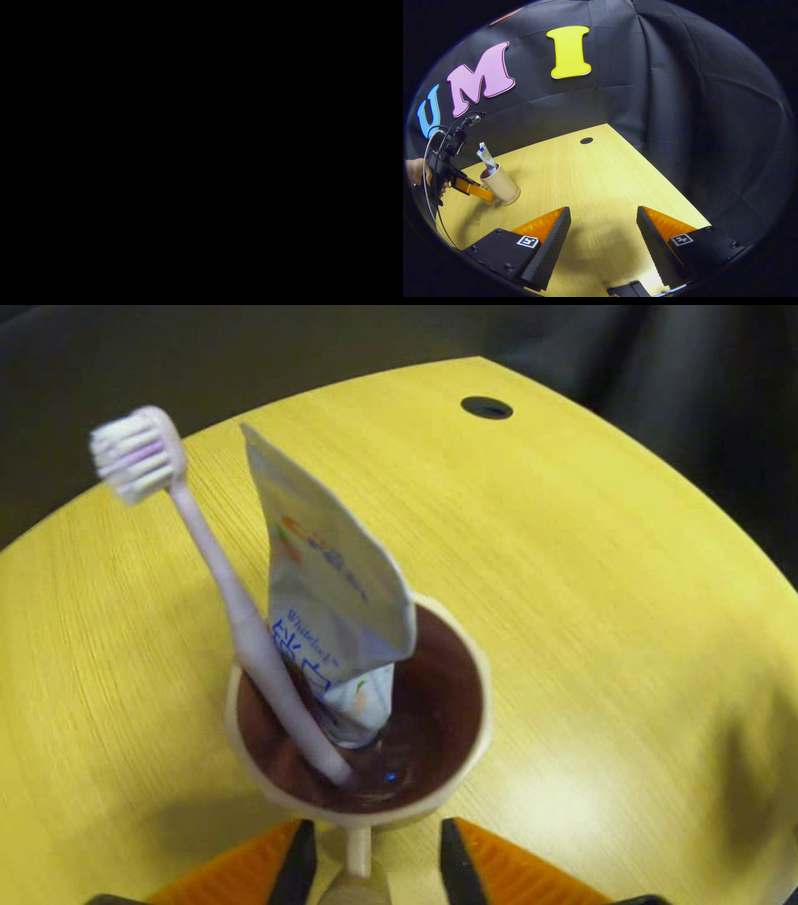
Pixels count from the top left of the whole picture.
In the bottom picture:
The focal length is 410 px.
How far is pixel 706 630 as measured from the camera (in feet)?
0.799

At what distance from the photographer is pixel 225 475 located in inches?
11.55

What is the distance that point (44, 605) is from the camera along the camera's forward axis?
22.0cm

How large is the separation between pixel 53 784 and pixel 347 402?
1.446 feet

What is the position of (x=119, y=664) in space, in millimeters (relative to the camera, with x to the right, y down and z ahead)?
(-172, 36, 204)

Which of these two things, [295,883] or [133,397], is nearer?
[295,883]

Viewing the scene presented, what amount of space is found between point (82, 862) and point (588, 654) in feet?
1.137

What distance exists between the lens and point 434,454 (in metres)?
0.320

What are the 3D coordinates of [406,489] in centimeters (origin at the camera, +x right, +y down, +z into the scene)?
(0.6, -9.9, 29.3)

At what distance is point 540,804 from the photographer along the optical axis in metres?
0.178

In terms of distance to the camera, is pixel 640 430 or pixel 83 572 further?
pixel 640 430

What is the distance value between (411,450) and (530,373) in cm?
36.6

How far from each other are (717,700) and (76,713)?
432 mm

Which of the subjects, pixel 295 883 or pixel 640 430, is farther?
pixel 640 430

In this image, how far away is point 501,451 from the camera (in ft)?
1.089

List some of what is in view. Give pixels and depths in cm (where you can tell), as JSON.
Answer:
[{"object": "desktop", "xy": [647, 565], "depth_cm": 27.3}, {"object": "toothpaste", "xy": [333, 578]}, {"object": "cup", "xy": [441, 711]}, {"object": "toothbrush", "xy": [251, 641], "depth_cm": 10.3}]

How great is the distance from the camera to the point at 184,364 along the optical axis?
237 millimetres

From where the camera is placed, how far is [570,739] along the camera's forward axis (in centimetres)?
19.8
